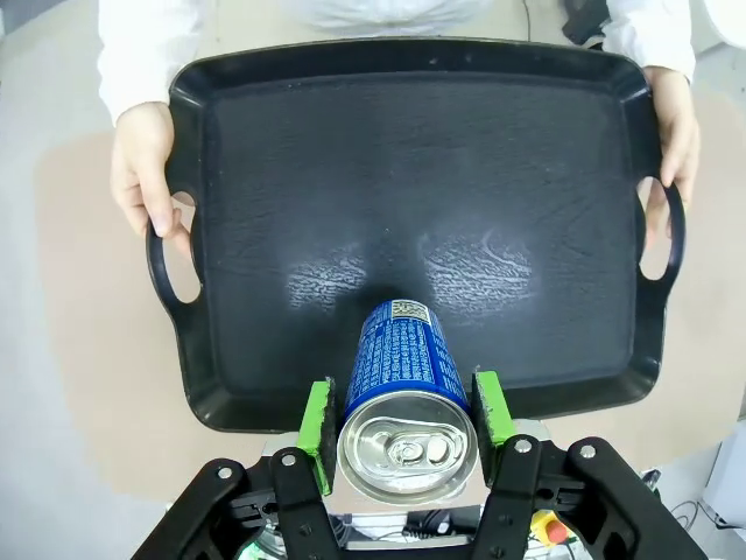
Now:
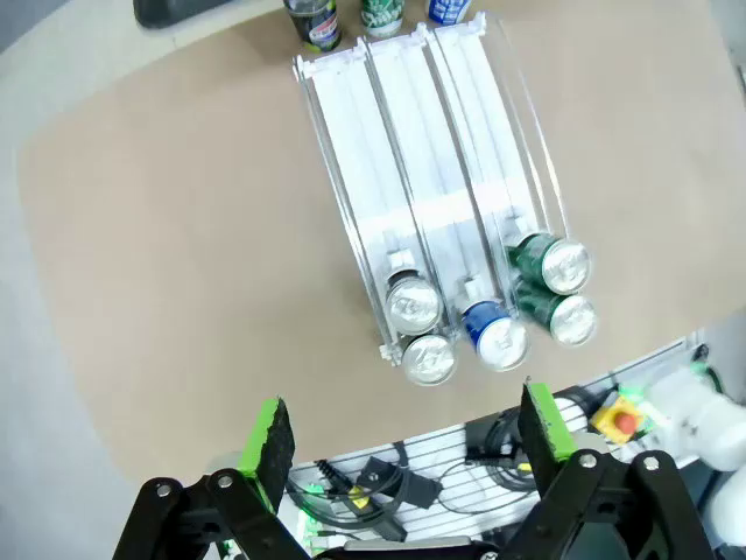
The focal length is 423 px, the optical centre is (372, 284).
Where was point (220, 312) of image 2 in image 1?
hidden
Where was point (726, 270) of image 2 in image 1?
[687, 420]
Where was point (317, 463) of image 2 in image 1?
hidden
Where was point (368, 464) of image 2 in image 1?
hidden
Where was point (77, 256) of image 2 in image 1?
[75, 290]
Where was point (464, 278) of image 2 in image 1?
hidden
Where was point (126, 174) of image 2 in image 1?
[130, 229]
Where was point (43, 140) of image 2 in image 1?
[56, 168]
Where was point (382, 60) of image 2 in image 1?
hidden
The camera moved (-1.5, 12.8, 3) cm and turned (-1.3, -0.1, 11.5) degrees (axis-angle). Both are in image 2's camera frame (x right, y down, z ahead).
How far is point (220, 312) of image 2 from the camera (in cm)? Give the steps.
Match in image 1: hidden, so can't triangulate
Depth ≈ 51.9 cm
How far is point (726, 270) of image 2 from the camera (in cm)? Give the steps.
Match in image 1: (687, 420)
Lens distortion: too large to triangulate
Depth ≈ 50.6 cm
